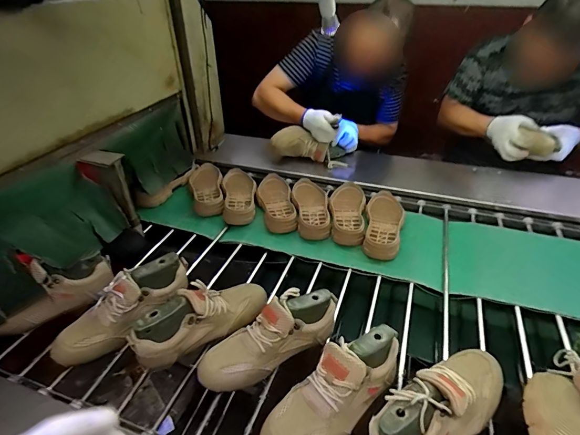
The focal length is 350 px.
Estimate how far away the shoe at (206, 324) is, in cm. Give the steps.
Opposite edges: (133, 351), (259, 285)
Physical size across the view: about 26.2 cm
Size in pixels = sqrt((259 - 133)^2 + (351 - 285)^2) = 142 px
Depth = focal length * physical size / size in pixels = 350 * 26.2 / 142 = 64.6 cm
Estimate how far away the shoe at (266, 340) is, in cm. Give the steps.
Opposite edges: (198, 381), (336, 297)
Physical size across the view: about 28.0 cm
Size in pixels = sqrt((336 - 198)^2 + (381 - 297)^2) = 162 px
Depth = focal length * physical size / size in pixels = 350 * 28.0 / 162 = 60.5 cm
